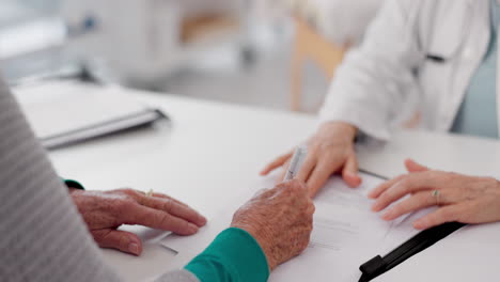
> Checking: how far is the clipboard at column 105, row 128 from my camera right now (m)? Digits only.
1.5
